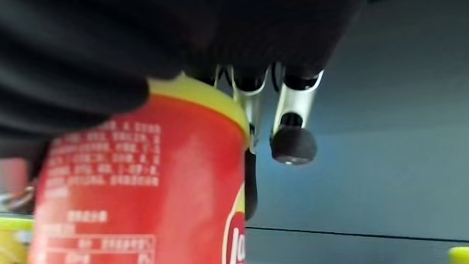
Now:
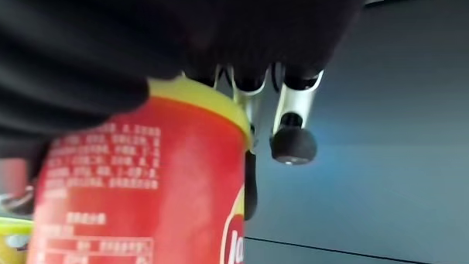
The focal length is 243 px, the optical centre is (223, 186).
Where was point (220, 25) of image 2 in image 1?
on the gripper
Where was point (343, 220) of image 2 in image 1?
[336, 204]
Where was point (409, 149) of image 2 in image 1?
[392, 136]
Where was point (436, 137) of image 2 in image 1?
[416, 123]
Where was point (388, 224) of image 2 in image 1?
[378, 205]
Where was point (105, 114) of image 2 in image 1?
on the gripper
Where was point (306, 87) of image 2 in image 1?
on the gripper
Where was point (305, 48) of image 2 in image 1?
on the gripper
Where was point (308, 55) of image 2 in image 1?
on the gripper
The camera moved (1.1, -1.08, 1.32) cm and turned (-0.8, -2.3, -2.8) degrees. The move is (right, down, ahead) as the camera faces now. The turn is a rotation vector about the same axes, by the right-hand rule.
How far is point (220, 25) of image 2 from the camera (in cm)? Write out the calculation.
In image 1: it moves with the camera, so can't triangulate
Depth ≈ 5.5 cm
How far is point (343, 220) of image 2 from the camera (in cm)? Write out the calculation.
In image 1: (336, 204)
Lens distortion: small
Without the rotation = (336, 204) rotated by (0.8, 2.3, 2.8) degrees = (347, 207)
Disparity in y = 207 - 220 = -13 px
Pixels from centre = 207 - 186 = 21 px
Depth = (focal length · move down - pixels from centre · move ahead) / disparity = (243 · (-1.08) - 21 · 1.32) / (-13) = (-262.44 - 27.72) / (-13) = -290.16 / (-13) = 22.3 cm
